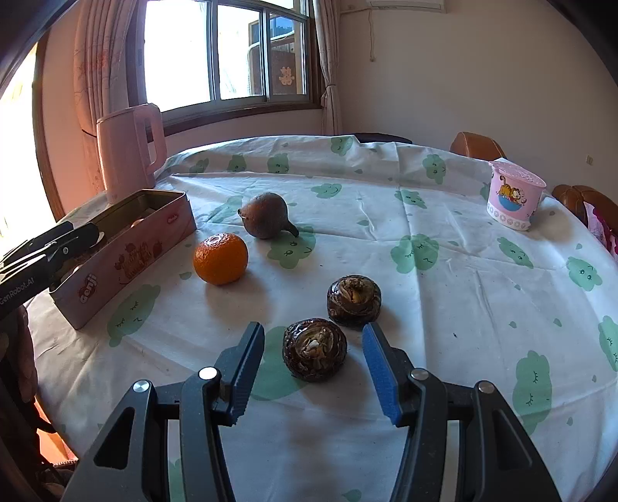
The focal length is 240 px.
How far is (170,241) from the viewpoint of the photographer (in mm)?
234

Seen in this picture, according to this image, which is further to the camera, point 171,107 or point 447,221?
point 171,107

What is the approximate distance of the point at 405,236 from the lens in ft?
0.759

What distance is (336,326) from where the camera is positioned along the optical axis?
133mm

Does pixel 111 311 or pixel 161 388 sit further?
pixel 111 311

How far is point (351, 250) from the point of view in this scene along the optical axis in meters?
0.219

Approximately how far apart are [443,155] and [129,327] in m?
0.512

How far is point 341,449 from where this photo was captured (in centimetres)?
9.0

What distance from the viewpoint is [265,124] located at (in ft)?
5.087

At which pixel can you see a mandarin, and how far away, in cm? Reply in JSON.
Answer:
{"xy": [220, 258], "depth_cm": 17.0}

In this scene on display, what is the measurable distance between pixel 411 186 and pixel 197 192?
1.191 feet

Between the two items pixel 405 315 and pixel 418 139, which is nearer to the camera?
pixel 405 315

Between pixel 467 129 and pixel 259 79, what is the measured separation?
191.8 cm

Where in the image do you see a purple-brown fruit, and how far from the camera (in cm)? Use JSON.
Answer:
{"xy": [267, 215], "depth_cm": 21.5}

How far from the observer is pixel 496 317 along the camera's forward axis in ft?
0.476

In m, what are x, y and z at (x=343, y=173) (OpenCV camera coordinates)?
(0.055, -0.159, 0.383)

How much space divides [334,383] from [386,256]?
12.7cm

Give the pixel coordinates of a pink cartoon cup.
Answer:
[513, 197]

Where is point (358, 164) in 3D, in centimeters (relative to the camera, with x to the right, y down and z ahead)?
(8.0, -17.5, 37.6)

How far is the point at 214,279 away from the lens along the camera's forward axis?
0.175 m
